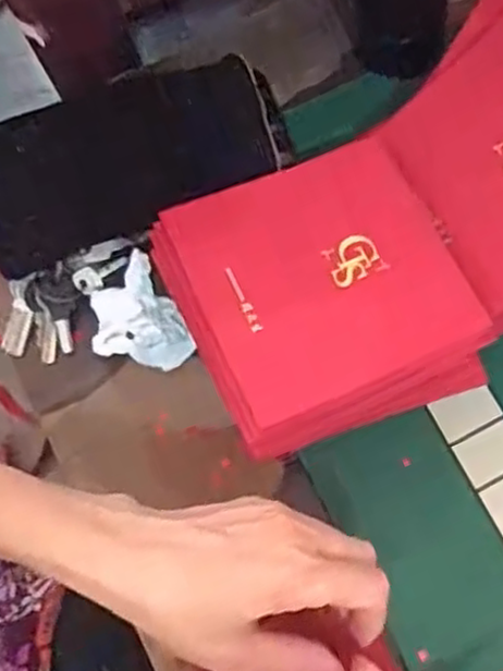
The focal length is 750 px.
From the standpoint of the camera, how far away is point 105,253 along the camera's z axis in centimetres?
50.4

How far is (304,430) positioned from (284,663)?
0.390ft

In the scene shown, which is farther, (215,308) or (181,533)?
(215,308)

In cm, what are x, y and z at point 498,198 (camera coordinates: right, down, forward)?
(14.2, -7.8, 41.7)

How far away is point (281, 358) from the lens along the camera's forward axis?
1.318ft

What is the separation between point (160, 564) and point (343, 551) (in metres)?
0.084

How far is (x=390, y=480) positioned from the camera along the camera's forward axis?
44.0 centimetres

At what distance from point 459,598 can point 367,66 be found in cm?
35.8

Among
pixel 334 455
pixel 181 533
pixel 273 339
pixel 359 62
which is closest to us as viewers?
pixel 181 533

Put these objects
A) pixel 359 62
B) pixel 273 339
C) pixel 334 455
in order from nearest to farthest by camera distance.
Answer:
1. pixel 273 339
2. pixel 334 455
3. pixel 359 62

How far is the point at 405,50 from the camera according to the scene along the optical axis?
510 mm

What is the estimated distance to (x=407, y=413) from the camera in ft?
1.455

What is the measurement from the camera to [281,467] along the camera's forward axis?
0.456m

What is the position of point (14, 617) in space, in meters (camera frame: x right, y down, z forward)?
(-0.140, 0.170, 0.476)

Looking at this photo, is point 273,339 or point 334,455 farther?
point 334,455

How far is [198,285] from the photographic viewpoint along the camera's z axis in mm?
417

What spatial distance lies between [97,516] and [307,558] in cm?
9.7

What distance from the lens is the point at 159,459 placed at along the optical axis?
0.471m

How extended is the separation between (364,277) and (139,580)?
7.69 inches

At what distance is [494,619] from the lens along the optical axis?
402 millimetres

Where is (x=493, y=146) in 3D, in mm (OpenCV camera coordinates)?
(139, -108, 416)

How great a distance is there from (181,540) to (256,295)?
0.137 meters

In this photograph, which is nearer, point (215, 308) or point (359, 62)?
point (215, 308)
